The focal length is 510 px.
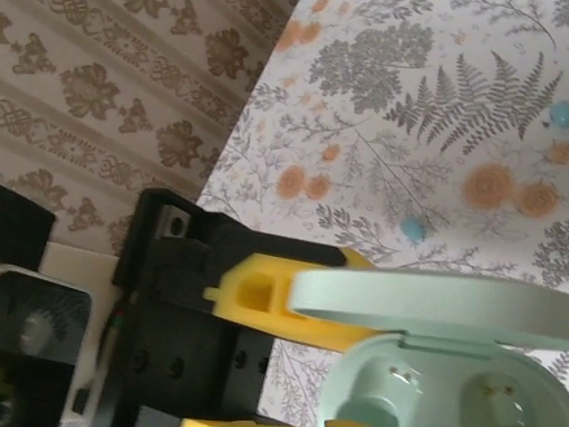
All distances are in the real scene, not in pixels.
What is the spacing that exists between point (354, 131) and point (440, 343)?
43.1 centimetres

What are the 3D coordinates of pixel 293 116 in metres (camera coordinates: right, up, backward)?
(0.010, 0.112, -0.599)

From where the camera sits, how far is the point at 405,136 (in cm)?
48.1

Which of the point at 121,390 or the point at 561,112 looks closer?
the point at 121,390

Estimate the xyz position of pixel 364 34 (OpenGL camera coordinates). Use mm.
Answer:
(88, 196, -572)

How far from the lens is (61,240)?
0.640 meters

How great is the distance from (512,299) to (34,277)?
91mm

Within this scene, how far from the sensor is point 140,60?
2.118 ft

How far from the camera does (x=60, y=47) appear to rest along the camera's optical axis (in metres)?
0.584

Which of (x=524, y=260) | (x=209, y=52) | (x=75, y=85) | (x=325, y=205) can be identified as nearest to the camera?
(x=524, y=260)

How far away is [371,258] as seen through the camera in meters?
0.454

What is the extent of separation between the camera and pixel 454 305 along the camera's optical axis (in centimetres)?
8.2

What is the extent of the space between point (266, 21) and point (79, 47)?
27.0 centimetres

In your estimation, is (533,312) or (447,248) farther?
(447,248)

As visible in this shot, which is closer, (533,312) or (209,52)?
(533,312)

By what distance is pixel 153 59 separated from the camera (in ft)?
2.152

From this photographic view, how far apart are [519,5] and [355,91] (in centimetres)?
16.8

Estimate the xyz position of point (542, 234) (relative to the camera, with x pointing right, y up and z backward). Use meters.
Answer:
(0.187, -0.015, -0.366)

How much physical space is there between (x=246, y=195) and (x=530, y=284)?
1.731 feet

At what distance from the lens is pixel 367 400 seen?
0.119m

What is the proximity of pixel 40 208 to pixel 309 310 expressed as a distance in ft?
0.221

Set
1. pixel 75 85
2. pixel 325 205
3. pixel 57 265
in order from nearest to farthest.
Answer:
pixel 57 265, pixel 325 205, pixel 75 85

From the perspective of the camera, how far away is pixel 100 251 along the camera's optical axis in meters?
0.676
